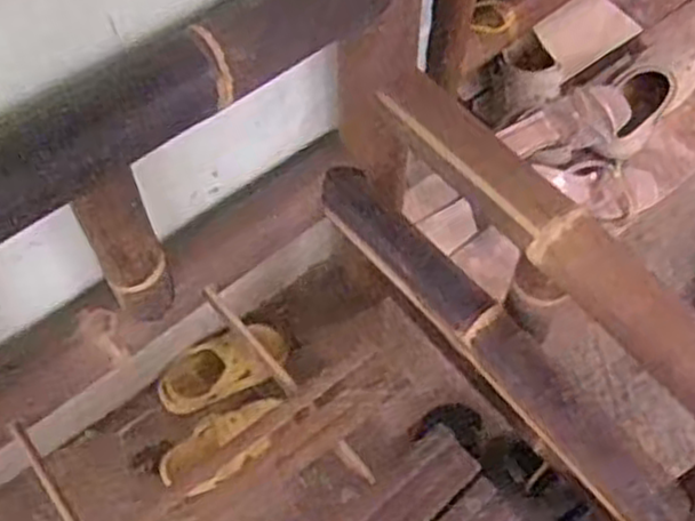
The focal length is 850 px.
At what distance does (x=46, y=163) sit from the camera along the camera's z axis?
667 millimetres

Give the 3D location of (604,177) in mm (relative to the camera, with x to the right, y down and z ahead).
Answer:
(383, -124, 1270)

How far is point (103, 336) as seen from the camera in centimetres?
84.6

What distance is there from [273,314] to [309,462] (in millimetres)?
417

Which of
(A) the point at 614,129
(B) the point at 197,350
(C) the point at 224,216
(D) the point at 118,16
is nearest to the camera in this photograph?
(D) the point at 118,16

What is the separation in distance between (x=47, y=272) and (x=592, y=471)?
21.13 inches

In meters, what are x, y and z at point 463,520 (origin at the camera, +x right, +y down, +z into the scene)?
(0.104, 0.232, 0.760)

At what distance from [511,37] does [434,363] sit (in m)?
0.508

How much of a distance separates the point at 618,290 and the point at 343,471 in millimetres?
299

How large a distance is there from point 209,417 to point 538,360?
492mm

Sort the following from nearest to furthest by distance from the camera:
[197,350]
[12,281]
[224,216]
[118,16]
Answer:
[118,16], [12,281], [224,216], [197,350]

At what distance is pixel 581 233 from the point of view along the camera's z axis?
0.753 meters

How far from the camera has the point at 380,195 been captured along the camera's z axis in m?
0.944

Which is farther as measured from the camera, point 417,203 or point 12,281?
point 417,203

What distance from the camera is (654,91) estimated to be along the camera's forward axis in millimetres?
1306

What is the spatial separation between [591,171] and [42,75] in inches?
33.91

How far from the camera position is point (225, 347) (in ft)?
3.769

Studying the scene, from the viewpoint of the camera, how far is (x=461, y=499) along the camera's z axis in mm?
764

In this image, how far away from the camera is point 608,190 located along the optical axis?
126.8 cm

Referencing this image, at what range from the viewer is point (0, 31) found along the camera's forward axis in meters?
0.609

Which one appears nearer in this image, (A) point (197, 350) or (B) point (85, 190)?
(B) point (85, 190)

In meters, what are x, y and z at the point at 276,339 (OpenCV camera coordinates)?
(-0.100, 0.111, 1.190)
